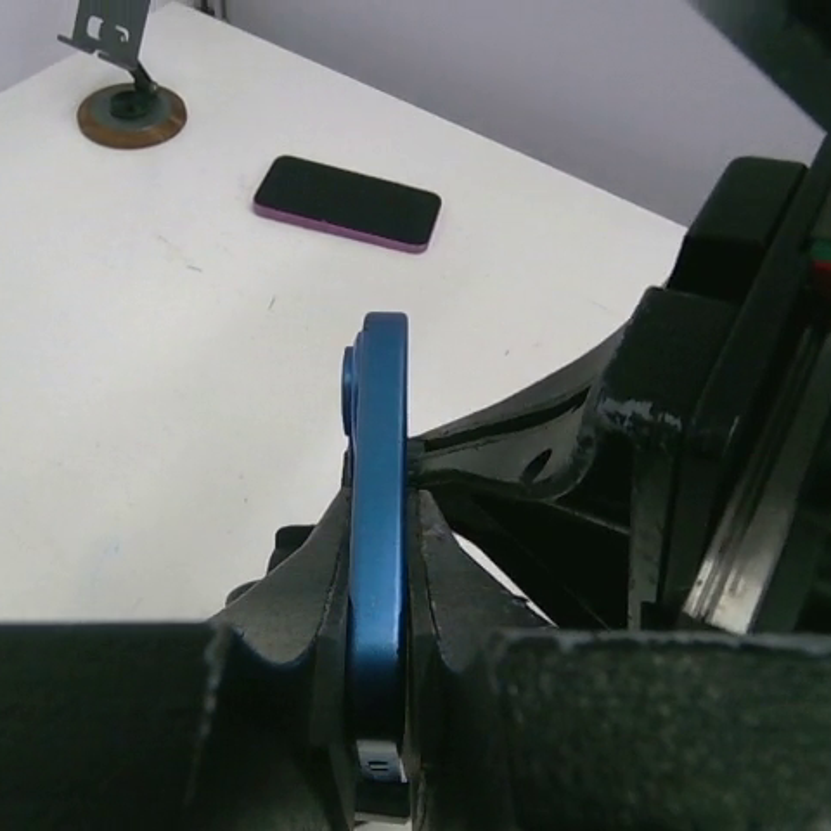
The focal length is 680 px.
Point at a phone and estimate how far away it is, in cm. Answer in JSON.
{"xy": [310, 194], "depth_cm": 52.0}
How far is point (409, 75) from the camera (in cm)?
67.3
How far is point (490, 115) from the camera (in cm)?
66.2
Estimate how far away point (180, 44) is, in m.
0.623
